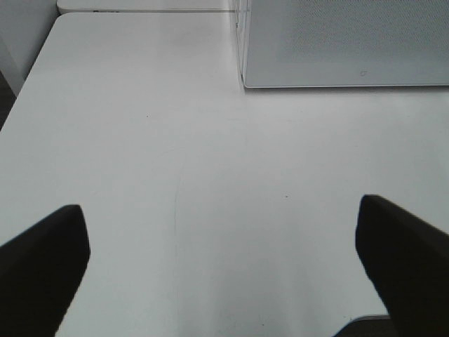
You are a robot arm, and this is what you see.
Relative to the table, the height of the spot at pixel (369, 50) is 7.4 cm.
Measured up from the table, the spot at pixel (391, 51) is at 7.1 cm.
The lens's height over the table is 35.8 cm.
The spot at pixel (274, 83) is 2.1 cm above the table.
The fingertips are 24.5 cm off the table.
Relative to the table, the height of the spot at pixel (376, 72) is 3.5 cm.
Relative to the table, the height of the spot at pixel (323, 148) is 0.0 cm.
